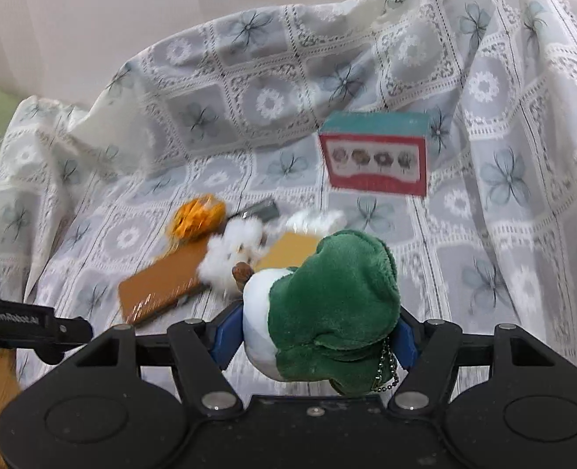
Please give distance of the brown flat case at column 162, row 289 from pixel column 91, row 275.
~164 mm.
